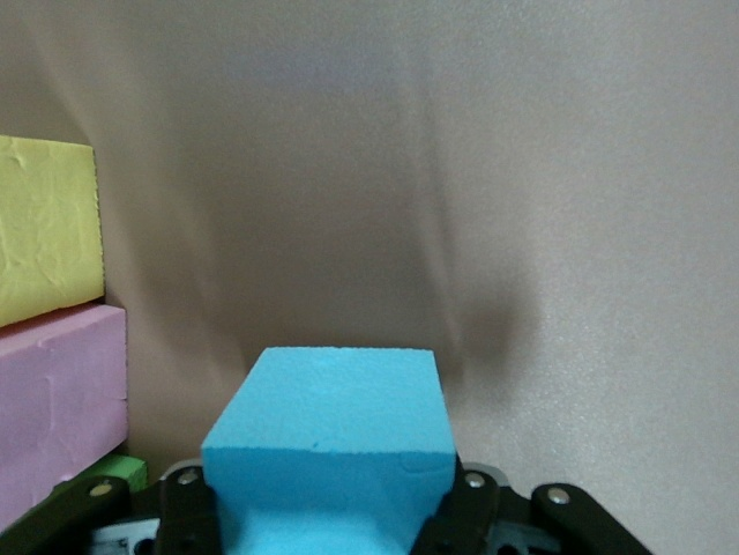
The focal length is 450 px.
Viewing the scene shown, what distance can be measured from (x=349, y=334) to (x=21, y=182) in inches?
4.57

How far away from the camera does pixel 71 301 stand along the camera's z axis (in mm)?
161

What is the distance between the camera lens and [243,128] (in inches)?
6.03

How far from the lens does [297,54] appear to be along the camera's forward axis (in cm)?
14.4

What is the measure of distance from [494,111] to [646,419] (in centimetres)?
11.3

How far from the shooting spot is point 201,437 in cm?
18.4

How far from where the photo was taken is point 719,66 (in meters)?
0.124

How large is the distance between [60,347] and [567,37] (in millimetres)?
187

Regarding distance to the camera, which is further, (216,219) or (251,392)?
(216,219)

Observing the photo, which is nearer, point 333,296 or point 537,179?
point 537,179

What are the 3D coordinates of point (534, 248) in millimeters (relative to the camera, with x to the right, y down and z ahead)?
(52, -11, 144)

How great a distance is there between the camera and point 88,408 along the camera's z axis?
0.165 m

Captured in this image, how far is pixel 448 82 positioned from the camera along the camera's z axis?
138 mm

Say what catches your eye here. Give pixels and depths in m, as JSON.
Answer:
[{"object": "light blue block", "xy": [330, 445], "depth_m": 0.102}]

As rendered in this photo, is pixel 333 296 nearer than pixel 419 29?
No

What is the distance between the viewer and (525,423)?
0.514ft

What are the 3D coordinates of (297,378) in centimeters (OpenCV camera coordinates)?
(-2.2, 2.8, 13.1)

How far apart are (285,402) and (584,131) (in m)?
0.117
